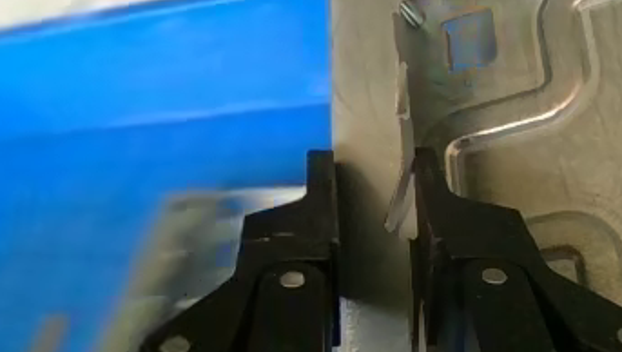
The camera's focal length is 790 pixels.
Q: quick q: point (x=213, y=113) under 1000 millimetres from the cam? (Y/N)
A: Y.
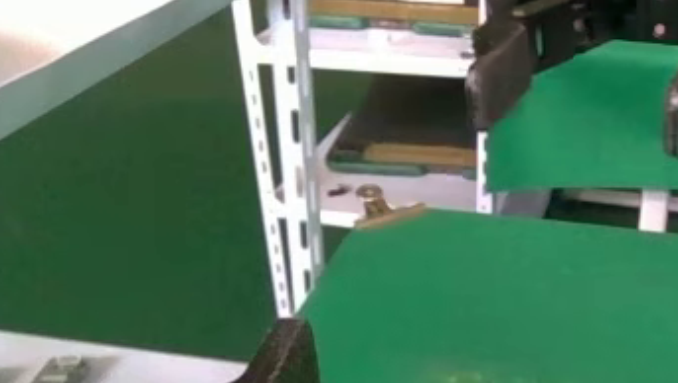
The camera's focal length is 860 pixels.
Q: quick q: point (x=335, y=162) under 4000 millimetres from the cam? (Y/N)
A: Y.
